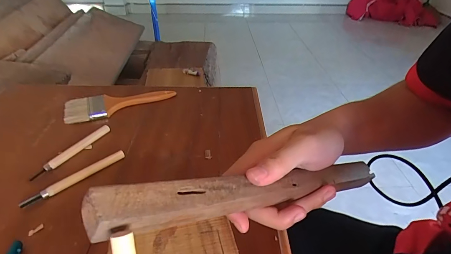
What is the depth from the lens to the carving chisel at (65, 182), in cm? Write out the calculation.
Edge pixels: (20, 207), (123, 152)
Physical size across the view ≈ 15.0 cm
Apparent size = √((123 - 20)² + (207 - 152)²) = 117 px
Focal length ≈ 280 px
Distance from the camera = focal length × physical size / apparent size = 280 × 15.0 / 117 = 35.9 cm
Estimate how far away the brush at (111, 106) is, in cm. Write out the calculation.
Edge pixels: (63, 112), (176, 95)
Physical size across the view ≈ 20.7 cm
Apparent size = √((176 - 63)² + (112 - 95)²) = 114 px
Distance from the camera = focal length × physical size / apparent size = 280 × 20.7 / 114 = 50.8 cm
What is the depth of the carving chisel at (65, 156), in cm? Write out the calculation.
Edge pixels: (29, 180), (108, 126)
Physical size across the view ≈ 13.8 cm
Apparent size = √((108 - 29)² + (180 - 126)²) = 96 px
Distance from the camera = focal length × physical size / apparent size = 280 × 13.8 / 96 = 40.2 cm
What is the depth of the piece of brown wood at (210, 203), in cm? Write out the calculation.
Edge pixels: (83, 218), (365, 163)
Physical size across the view ≈ 24.1 cm
Apparent size = √((365 - 83)² + (218 - 163)²) = 287 px
Distance from the camera = focal length × physical size / apparent size = 280 × 24.1 / 287 = 23.5 cm
